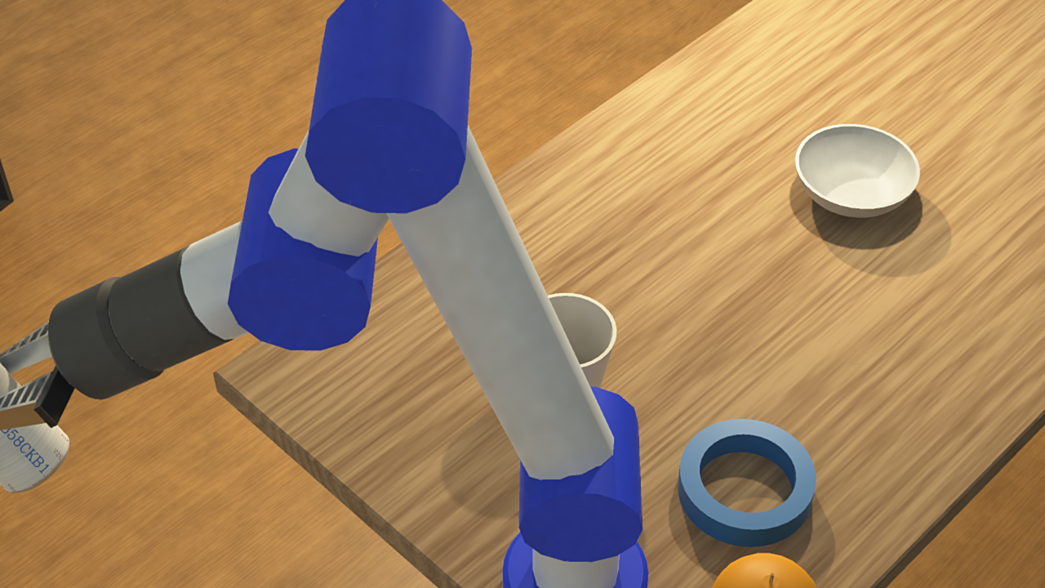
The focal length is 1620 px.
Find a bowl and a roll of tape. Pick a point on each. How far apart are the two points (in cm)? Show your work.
Bowl: at (856, 170), depth ≈ 153.7 cm
Roll of tape: at (740, 522), depth ≈ 124.4 cm
Difference across the image ≈ 32.9 cm
Depth difference = 153.7 - 124.4 = 29.3 cm
Total distance = √(difference across the image² + depth difference²) = √(32.9² + 29.3²) = 44.1 cm
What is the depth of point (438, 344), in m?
1.395
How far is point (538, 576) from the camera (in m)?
1.182
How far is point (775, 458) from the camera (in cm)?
130.6
